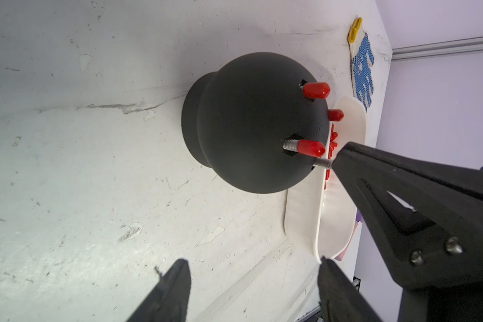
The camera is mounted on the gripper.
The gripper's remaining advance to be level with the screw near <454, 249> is 1.0 cm.
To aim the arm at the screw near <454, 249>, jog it 8.9 cm to the right and 0.0 cm up.
